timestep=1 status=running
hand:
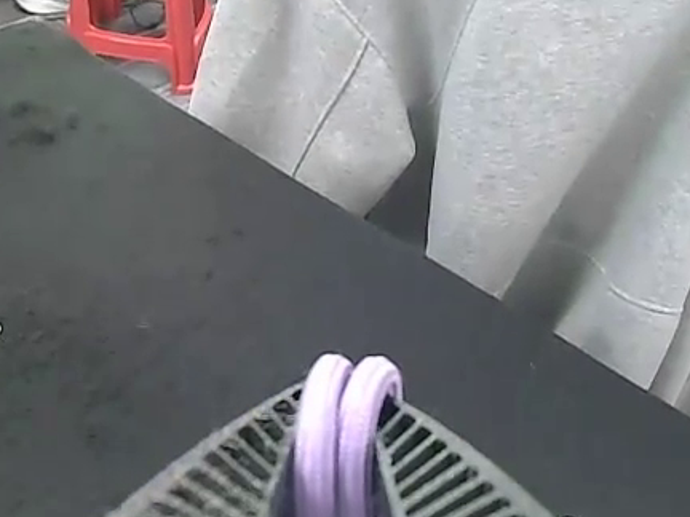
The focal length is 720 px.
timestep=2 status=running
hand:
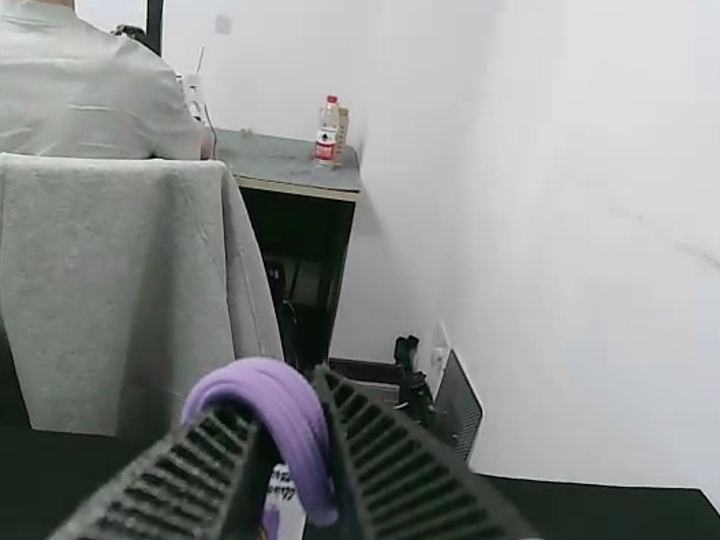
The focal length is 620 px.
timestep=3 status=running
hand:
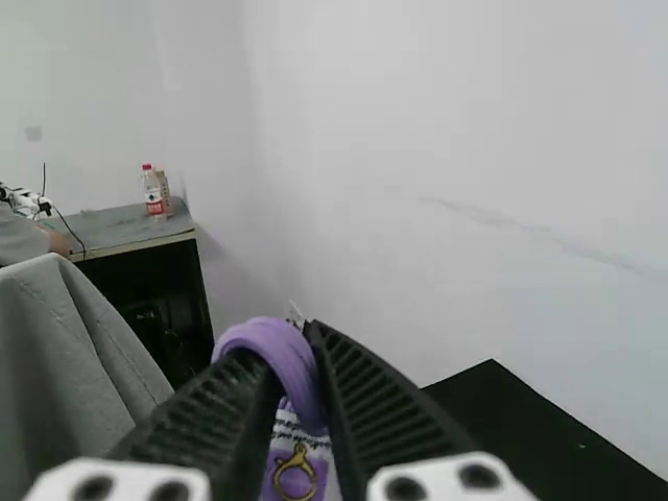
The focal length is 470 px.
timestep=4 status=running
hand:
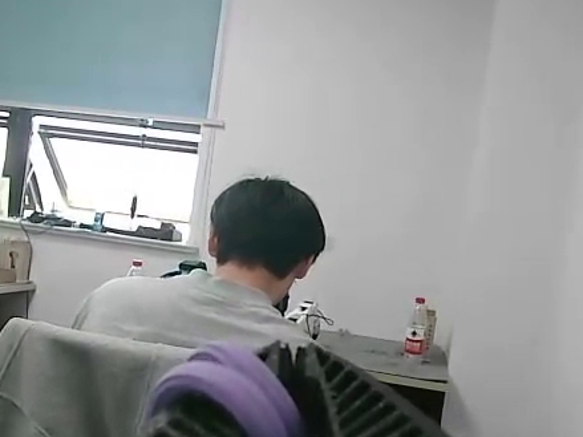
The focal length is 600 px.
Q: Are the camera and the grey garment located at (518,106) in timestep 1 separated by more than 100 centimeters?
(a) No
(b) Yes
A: (a) No
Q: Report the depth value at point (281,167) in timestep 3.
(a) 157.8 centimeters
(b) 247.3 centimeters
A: (a) 157.8 centimeters
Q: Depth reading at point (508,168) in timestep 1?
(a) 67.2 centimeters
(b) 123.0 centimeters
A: (a) 67.2 centimeters
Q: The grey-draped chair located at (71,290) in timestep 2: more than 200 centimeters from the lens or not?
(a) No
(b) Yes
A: (a) No
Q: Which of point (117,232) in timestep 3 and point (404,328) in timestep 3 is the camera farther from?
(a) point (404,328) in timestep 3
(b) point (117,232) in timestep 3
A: (b) point (117,232) in timestep 3
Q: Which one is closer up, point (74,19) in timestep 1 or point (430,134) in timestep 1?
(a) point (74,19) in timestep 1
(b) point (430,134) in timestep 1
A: (b) point (430,134) in timestep 1
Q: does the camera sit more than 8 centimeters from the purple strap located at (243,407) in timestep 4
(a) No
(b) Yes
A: (b) Yes
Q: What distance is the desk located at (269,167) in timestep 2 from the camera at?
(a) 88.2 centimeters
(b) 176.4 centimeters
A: (b) 176.4 centimeters
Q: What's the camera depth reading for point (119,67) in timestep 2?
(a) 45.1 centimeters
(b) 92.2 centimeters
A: (b) 92.2 centimeters
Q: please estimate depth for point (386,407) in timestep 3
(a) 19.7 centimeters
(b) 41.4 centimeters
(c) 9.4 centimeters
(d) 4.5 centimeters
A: (c) 9.4 centimeters
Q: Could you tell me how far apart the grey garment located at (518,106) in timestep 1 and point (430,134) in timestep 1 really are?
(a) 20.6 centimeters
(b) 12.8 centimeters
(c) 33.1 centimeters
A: (b) 12.8 centimeters
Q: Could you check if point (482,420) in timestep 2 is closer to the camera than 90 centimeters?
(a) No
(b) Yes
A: (a) No
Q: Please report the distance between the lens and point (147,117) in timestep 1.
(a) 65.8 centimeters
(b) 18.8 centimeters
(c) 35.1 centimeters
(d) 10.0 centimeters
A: (a) 65.8 centimeters
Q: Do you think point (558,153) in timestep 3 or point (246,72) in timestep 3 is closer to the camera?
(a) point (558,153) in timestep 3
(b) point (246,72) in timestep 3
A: (a) point (558,153) in timestep 3
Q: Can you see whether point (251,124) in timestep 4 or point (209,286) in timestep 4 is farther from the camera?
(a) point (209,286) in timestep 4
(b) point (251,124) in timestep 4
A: (b) point (251,124) in timestep 4
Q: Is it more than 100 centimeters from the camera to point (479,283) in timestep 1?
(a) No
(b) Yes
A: (a) No
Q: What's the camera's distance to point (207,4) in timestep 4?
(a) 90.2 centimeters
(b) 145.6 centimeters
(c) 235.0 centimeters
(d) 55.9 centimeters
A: (c) 235.0 centimeters
